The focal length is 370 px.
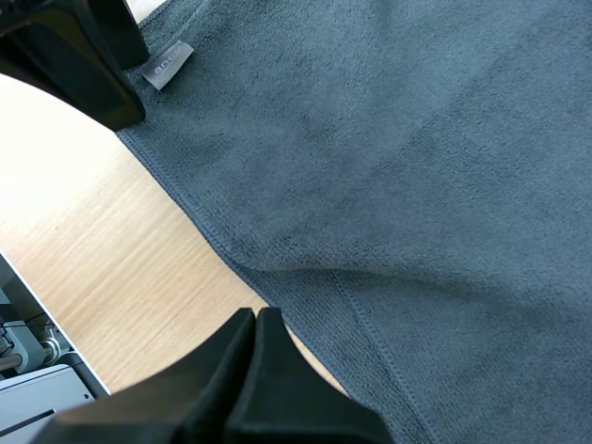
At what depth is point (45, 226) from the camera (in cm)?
22.3

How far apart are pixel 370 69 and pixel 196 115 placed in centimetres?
10.7

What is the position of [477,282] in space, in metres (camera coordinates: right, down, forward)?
(0.093, 0.031, 0.186)

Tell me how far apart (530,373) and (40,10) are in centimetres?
26.2

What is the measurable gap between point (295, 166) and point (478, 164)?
4.01 inches

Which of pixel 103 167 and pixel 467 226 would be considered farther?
pixel 103 167

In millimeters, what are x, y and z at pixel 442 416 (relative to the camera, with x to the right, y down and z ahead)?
(72, 96, 177)

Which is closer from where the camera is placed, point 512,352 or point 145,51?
point 512,352

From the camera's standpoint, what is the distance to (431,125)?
0.205 metres

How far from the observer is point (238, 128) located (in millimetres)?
217

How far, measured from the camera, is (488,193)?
19.7 cm

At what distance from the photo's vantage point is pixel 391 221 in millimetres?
198

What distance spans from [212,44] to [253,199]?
0.104 m

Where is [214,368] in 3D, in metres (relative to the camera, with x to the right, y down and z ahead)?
(-0.016, 0.029, 0.073)

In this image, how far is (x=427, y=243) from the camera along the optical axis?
19.2 centimetres

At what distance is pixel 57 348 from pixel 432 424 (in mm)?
835

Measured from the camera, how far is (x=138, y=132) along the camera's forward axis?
0.219 metres

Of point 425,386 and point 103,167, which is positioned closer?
point 425,386

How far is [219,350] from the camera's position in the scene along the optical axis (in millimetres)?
83

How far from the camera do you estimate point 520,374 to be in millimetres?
179

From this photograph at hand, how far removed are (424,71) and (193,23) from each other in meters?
0.145
